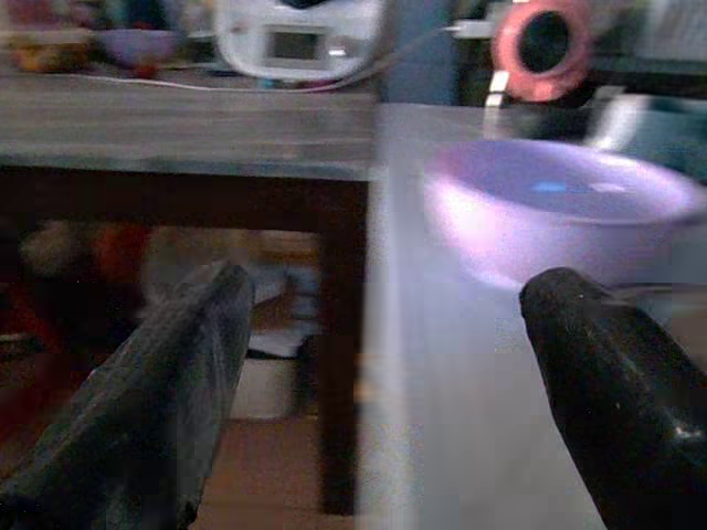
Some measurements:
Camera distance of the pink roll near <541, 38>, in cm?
Estimated at 62.6cm.

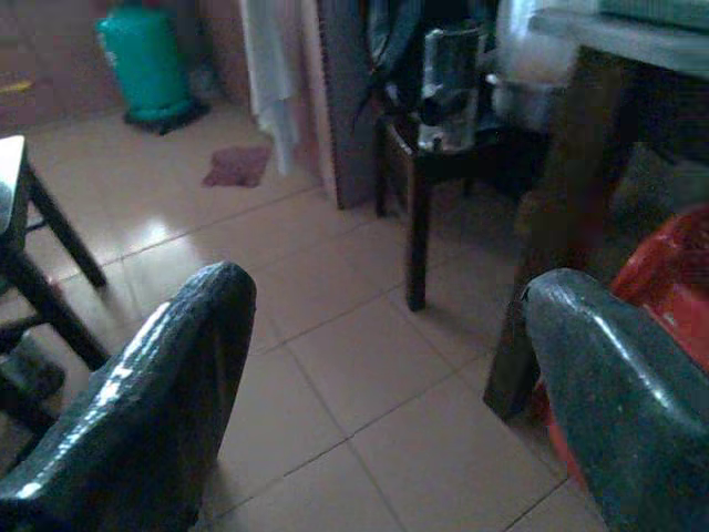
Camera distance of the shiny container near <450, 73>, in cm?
Estimated at 71.0cm.

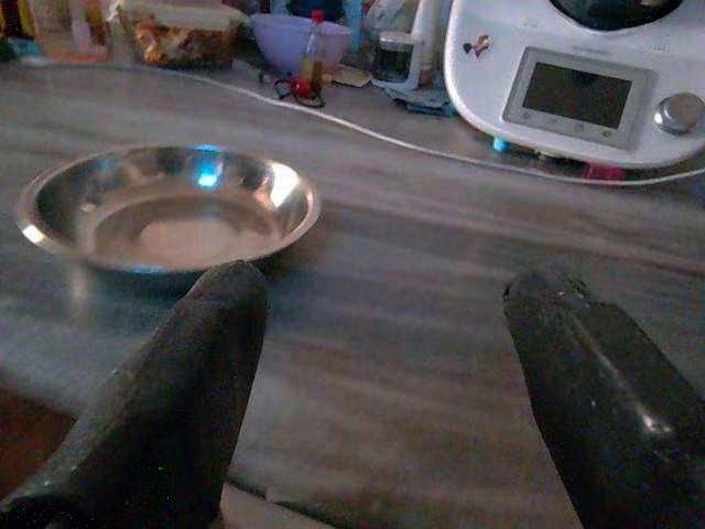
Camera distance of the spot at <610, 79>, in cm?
Estimated at 42.4cm.

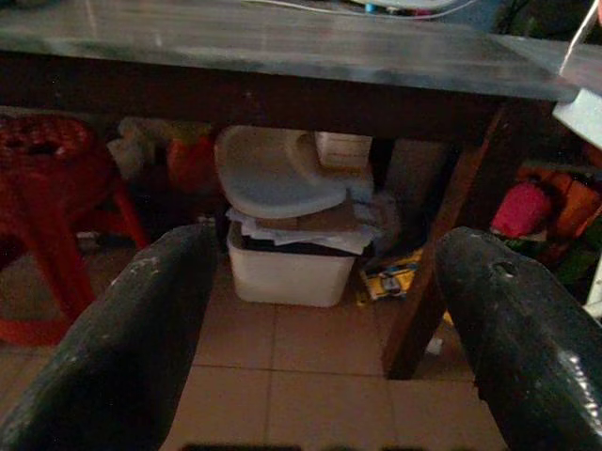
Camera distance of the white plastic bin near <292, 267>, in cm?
Estimated at 89.8cm.

